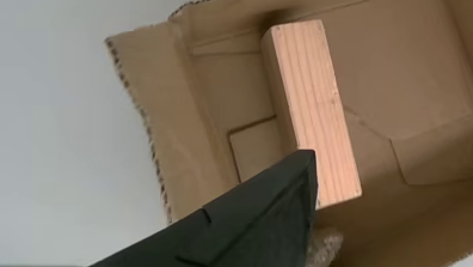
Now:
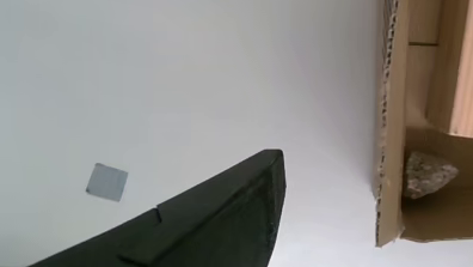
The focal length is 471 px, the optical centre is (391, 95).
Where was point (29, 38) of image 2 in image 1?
out of view
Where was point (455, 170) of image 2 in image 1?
[338, 239]
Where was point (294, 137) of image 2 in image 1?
out of view
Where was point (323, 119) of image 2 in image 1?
hidden
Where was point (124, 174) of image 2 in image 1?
out of view
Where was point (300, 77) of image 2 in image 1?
[138, 210]
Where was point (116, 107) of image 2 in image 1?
out of view
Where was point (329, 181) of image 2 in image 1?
out of view
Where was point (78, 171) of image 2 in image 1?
out of view
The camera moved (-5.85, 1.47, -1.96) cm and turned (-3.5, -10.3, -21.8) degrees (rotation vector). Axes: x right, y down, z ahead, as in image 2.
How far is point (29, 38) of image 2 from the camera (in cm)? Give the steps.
Same point in image 1: out of view, so can't triangulate
Depth: about 33.7 cm
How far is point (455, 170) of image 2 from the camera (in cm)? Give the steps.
Same point in image 1: (338, 239)
Lens distortion: small
With the camera's turn undone = (338, 239) rotated by (3.5, 10.3, 21.8) degrees = (378, 194)
Disparity in x = 378 - 455 = -77 px
Pixels from centre = 378 - 391 = -13 px
Depth = (focal length * move right - pixels from centre * move ahead) / disparity = (471 * (-5.85) - (-13) * (-1.96)) / (-77) = (-2755.35 - 25.48) / (-77) = -2780.83 / (-77) = 36.1 cm
